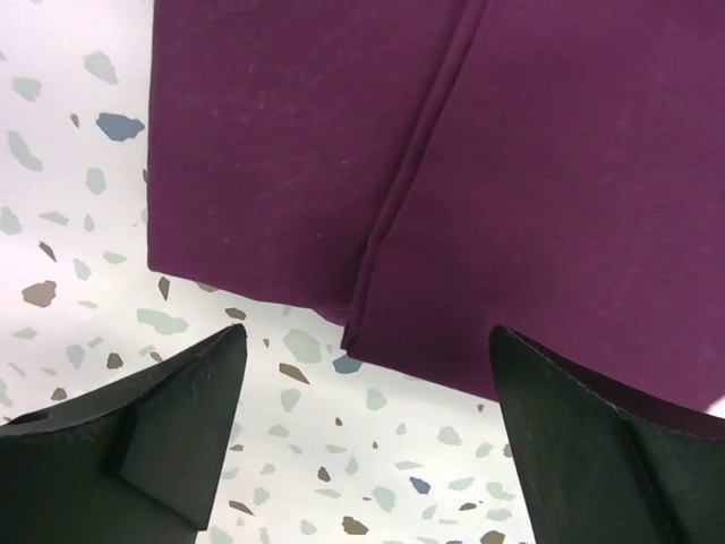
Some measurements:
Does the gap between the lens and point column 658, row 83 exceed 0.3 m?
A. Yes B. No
B
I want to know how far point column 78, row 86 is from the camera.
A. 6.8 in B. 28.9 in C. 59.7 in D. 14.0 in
A
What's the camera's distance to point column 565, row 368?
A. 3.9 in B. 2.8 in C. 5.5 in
A
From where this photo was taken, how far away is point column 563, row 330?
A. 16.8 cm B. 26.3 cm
A
